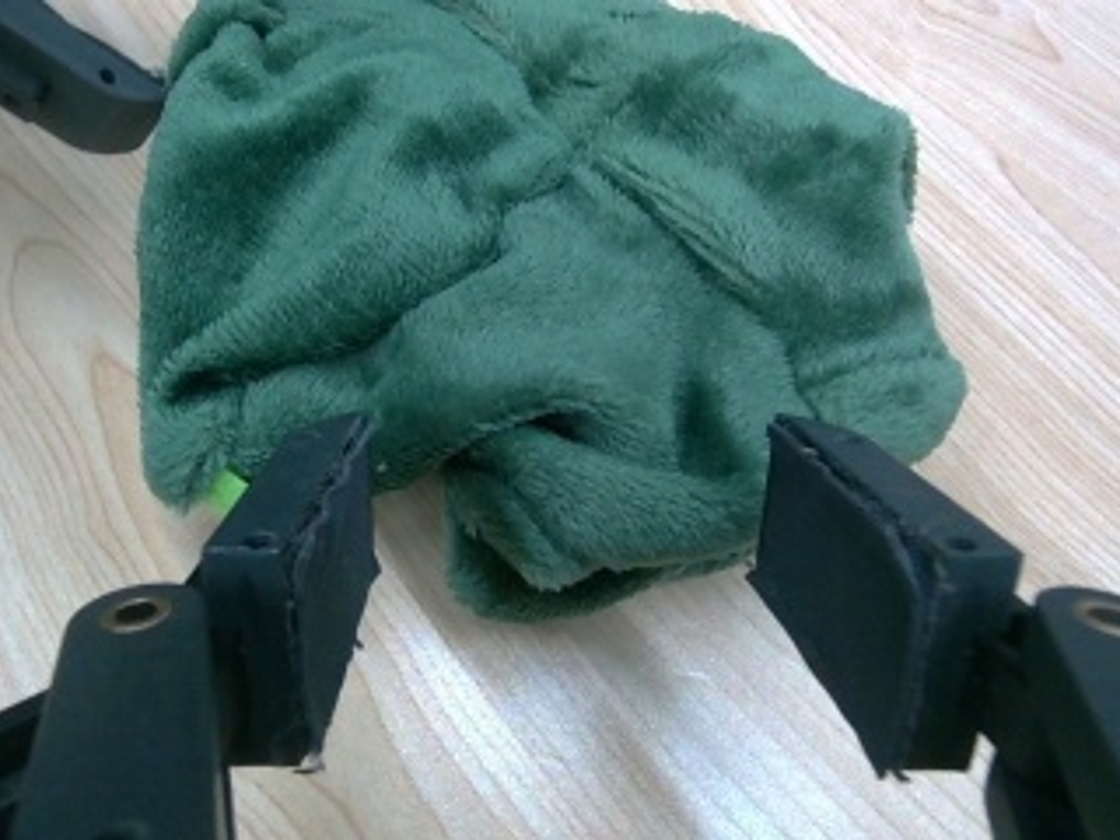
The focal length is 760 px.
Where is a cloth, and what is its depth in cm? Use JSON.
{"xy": [526, 218], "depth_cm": 13.4}
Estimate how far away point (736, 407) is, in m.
0.12
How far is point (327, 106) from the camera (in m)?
0.14
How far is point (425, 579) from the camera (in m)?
0.16
